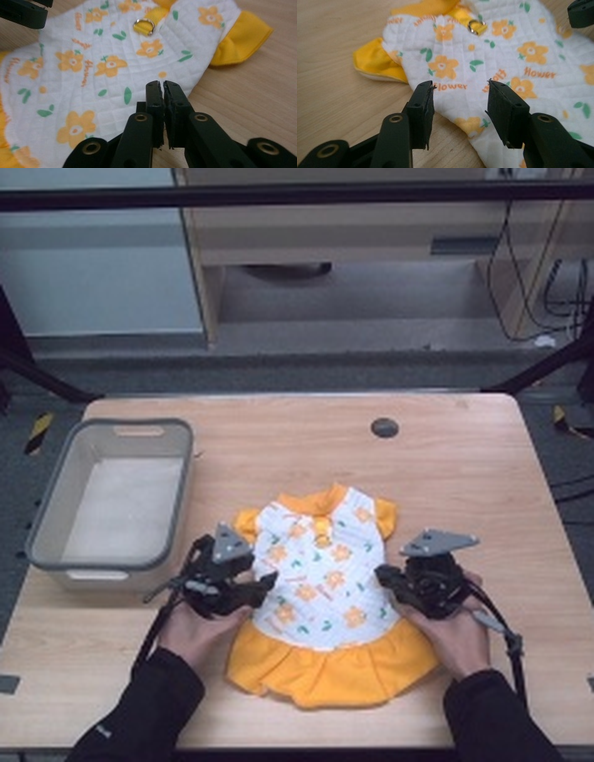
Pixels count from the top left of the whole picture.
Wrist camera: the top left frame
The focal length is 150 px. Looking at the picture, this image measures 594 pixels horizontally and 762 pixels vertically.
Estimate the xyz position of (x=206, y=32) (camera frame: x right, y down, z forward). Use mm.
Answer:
(53, -47, 138)

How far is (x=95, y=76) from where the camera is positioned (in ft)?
0.460

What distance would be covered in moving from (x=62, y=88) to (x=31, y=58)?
6.1cm

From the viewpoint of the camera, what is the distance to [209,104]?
12.6cm

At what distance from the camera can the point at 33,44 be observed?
18.0 centimetres

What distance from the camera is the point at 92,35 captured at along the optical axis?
6.83 inches

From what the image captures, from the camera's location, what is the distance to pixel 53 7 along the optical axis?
0.222 metres

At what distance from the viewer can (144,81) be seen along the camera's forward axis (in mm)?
106

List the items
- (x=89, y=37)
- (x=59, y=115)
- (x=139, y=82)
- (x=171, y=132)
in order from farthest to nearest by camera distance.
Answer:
(x=89, y=37)
(x=59, y=115)
(x=139, y=82)
(x=171, y=132)

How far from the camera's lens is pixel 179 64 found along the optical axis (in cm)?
11.0

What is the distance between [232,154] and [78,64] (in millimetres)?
148

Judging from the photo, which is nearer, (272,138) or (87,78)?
(272,138)

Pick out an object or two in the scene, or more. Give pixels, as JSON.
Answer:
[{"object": "metal D-ring", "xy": [144, 26]}]

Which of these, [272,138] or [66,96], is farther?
[66,96]

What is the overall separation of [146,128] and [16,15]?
6.49 inches

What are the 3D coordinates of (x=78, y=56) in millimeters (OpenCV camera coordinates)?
(-73, -29, 158)

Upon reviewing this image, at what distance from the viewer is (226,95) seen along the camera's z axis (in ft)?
0.424

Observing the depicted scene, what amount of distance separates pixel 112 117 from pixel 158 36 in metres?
0.097
